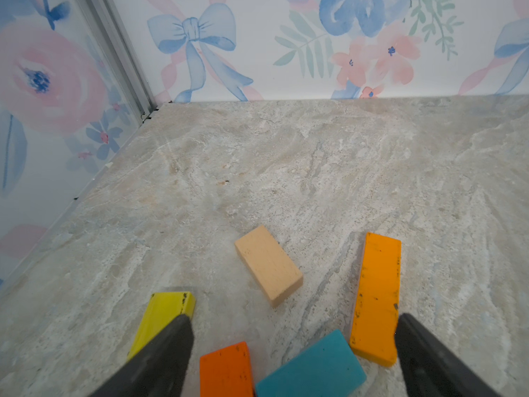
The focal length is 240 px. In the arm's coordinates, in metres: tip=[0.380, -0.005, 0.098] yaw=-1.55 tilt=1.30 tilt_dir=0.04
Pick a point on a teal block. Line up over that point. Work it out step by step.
Teal block: pixel (311, 371)
Spot straight below the gripper: (302, 367)
Offset right in the picture: about 0.006 m
Offset up in the picture: about -0.002 m
Picture right, in the arm's axes = (cos(yaw), sin(yaw)) = (cos(-1.55), sin(-1.55)) = (0.021, -1.000)
Picture up, in the arm's axes = (-sin(yaw), cos(yaw)) = (1.000, 0.021)
Move = offset right * picture right + offset up * picture up = 0.006 * (0.021, -1.000) + (-0.002) * (1.000, 0.021) = (-0.002, -0.006) m
New position = tip + move = (0.380, -0.005) + (-0.002, -0.006) = (0.378, -0.011) m
Distance to move = sqrt((-0.002)^2 + (-0.006)^2) = 0.006 m
Lined up already (within 0.02 m)? 0.006 < 0.02, so yes
